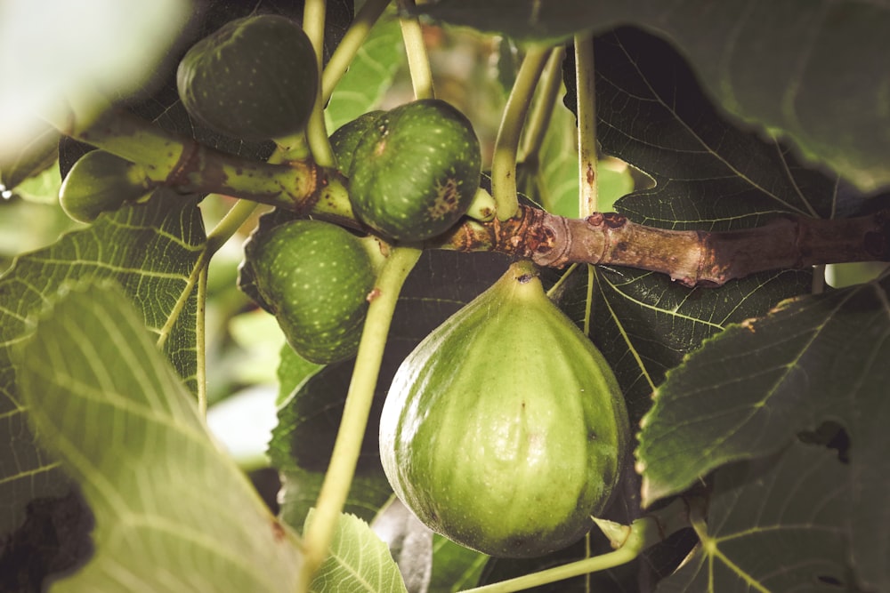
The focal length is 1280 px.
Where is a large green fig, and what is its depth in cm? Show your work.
Location: (505, 425)
Opposite edges: (500, 556), (513, 265)
Size in the image = sqrt((513 - 500)^2 + (556 - 265)^2) = 291 px
Physical size: about 5.9 cm
Depth = focal length * physical size / size in the image = 1280 * 5.9 / 291 = 26.0 cm
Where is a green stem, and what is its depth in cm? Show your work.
Location: (586, 124)
Opposite edges: (584, 36), (587, 214)
Size in the image = sqrt((587 - 584)^2 + (214 - 36)^2) = 178 px
Physical size: about 4.0 cm
Depth = focal length * physical size / size in the image = 1280 * 4.0 / 178 = 28.8 cm
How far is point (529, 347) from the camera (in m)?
0.26
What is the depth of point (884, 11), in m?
0.20
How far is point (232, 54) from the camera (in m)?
0.24
